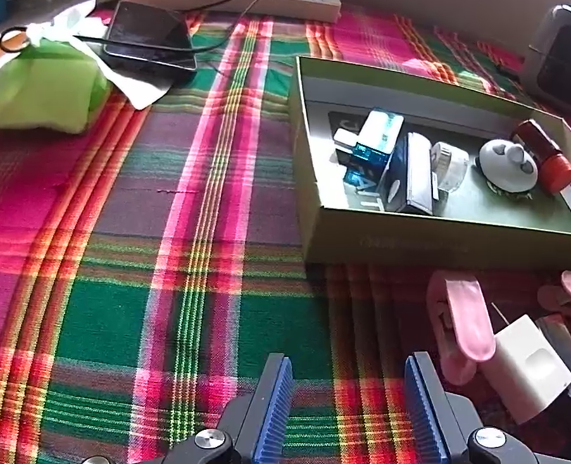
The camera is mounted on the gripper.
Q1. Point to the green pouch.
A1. (40, 93)

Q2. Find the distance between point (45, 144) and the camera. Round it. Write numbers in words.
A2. Twenty-one centimetres

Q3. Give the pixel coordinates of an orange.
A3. Not in view

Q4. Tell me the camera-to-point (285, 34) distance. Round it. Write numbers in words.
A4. Thirty-six centimetres

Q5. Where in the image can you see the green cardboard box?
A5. (448, 238)

